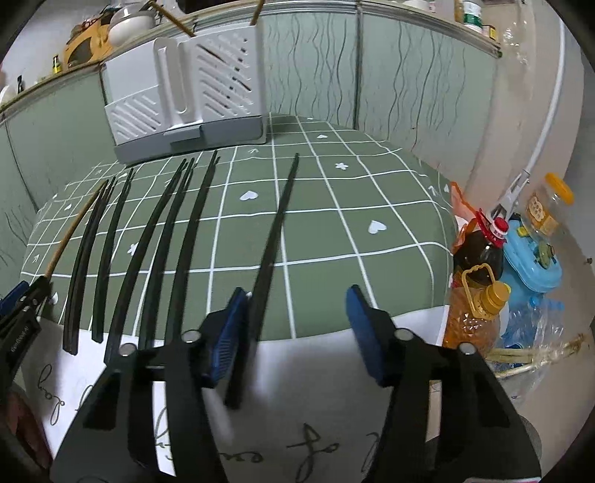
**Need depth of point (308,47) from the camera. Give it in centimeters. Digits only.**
43.4

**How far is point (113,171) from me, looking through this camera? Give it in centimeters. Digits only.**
27.1

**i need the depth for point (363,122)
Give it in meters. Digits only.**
0.550

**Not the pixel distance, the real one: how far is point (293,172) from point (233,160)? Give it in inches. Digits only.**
3.1

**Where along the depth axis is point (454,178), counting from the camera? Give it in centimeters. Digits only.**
61.1

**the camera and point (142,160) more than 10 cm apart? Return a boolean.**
true

